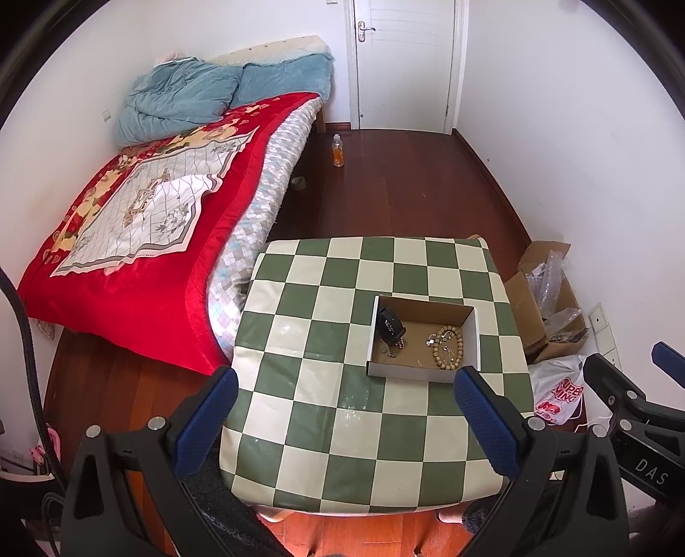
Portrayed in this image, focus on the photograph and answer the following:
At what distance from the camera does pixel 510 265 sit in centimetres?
108.6

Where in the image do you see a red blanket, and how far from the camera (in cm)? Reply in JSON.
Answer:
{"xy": [129, 300], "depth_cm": 49.0}

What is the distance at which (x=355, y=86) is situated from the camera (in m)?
1.66

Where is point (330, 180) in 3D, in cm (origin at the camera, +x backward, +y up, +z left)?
(-151.3, 67.6, 8.5)

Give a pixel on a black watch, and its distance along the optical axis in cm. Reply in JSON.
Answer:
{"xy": [391, 326], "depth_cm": 40.6}

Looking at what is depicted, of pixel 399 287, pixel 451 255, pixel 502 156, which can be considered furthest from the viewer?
pixel 502 156

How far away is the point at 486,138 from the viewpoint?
138.0 cm

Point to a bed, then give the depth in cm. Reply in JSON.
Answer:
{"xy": [141, 223], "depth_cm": 67.3}

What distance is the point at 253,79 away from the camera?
4.473 ft

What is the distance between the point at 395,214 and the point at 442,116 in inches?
53.87

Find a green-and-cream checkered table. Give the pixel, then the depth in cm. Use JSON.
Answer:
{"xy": [326, 411], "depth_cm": 39.1}

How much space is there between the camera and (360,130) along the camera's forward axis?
200.0 cm

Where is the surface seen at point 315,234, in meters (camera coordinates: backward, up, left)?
(-1.240, 0.269, 0.136)

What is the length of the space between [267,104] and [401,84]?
1.12 m

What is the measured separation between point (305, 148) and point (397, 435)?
201.4cm

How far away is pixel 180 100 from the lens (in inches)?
44.93

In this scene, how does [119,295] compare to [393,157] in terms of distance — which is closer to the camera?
[119,295]

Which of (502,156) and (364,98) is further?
(364,98)

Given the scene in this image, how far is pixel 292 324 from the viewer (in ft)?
1.60

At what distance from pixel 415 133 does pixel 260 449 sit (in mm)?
2404

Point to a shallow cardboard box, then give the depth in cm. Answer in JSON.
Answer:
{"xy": [469, 343], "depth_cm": 40.5}

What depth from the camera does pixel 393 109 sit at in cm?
182.6
